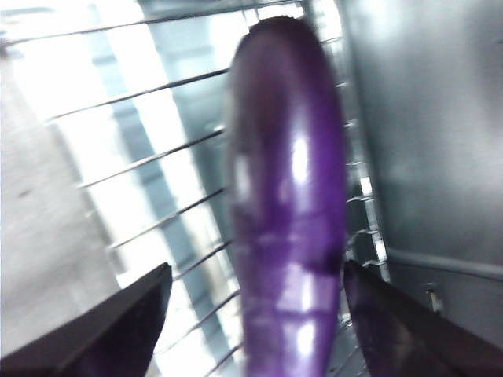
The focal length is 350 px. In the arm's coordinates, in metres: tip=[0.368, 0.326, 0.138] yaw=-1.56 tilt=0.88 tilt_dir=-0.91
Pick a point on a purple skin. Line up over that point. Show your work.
Purple skin: at (286, 213)
Going straight down, the gripper lands at: (260, 272)
Error right in the image ≈ -0.006 m (measured in the arm's xy plane; from this camera angle, the point appears right of the landing spot)
Error up in the image ≈ 0.020 m
Image right, in the arm's axes = (cos(yaw), sin(yaw)) = (cos(-1.56), sin(-1.56)) = (0.011, -1.000)
Image up, in the arm's axes = (-sin(yaw), cos(yaw)) = (1.000, 0.011)
Move = error right * image right + error up * image up = -0.006 * (0.011, -1.000) + 0.020 * (1.000, 0.011) = (0.020, 0.006) m
Goal = tip + move = (0.368, 0.326) + (0.020, 0.006) = (0.388, 0.332) m
Length of the move = sqrt(0.020^2 + 0.006^2) = 0.021 m
Lined up before the move (within 0.02 m)? 0.021 >= 0.02, so no
